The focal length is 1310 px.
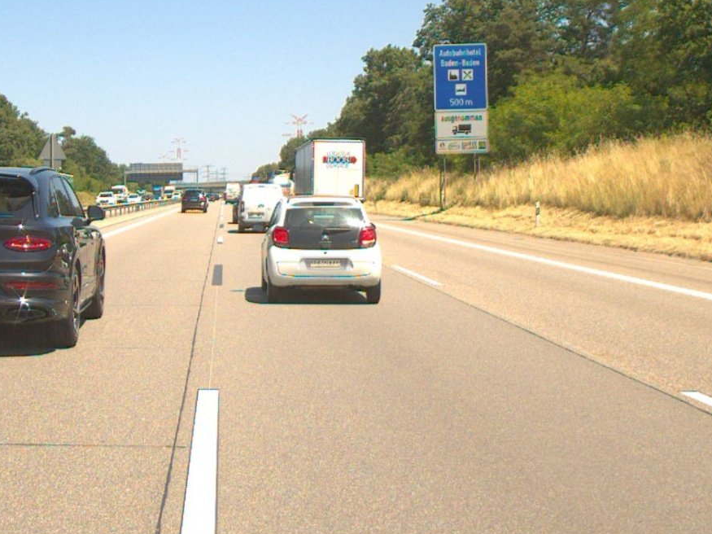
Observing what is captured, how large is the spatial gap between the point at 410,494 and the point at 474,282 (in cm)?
1515

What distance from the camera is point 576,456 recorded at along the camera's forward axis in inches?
307

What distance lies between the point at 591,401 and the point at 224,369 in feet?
10.3

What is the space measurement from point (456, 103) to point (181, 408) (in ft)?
224

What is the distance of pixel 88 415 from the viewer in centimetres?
879

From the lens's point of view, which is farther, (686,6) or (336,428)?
(686,6)

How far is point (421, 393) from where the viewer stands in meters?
10.1

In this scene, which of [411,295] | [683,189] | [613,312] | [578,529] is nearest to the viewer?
[578,529]

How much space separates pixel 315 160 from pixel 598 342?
163 ft

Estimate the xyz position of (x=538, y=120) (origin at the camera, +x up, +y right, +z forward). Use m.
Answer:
(7.28, 9.43, 69.72)

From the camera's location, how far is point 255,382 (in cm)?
1044

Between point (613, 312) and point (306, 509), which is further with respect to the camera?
point (613, 312)

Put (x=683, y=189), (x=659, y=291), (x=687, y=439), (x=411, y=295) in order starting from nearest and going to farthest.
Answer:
1. (x=687, y=439)
2. (x=411, y=295)
3. (x=659, y=291)
4. (x=683, y=189)

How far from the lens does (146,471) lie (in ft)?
23.3

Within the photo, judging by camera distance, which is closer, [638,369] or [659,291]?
[638,369]

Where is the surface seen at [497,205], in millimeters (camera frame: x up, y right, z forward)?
(2749, 6500, 62101)

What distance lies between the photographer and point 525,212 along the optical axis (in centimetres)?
5459

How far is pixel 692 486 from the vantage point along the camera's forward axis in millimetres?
7070

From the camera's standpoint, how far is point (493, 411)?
9231mm

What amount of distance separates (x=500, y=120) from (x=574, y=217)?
24.6 m

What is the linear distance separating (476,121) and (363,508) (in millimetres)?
71159

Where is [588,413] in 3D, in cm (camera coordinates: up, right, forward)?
(-94, 157, 924)

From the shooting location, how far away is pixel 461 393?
10054 millimetres
